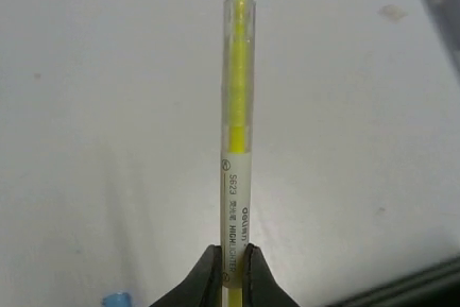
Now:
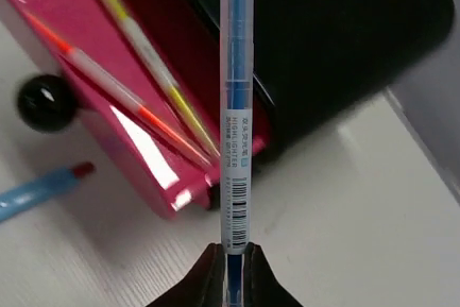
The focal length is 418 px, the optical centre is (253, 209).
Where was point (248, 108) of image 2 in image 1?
moved
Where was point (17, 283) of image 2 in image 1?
out of view
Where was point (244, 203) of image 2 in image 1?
moved
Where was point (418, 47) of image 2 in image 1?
out of view
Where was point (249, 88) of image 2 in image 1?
moved
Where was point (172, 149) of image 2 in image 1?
out of view
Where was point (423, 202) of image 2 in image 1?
out of view
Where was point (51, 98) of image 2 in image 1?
out of view
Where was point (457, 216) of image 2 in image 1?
out of view
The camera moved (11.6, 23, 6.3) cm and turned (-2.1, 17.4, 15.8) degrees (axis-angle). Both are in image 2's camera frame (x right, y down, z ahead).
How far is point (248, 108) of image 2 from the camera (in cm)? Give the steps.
In image 1: it moved, so can't triangulate
Estimated depth ≈ 13.3 cm
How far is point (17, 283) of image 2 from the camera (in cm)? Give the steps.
In image 1: out of view, so can't triangulate
Estimated depth ≈ 31.7 cm
